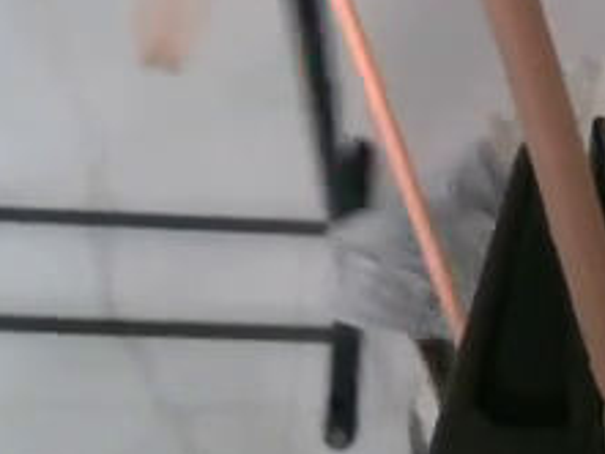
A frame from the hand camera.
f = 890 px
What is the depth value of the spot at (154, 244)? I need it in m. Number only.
1.238
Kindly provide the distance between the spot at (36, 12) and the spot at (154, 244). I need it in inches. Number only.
16.0
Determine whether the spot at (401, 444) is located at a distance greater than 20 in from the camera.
Yep.
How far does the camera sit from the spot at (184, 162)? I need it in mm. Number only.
1274
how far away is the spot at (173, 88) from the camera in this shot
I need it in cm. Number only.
130.9
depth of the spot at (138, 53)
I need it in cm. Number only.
133.4
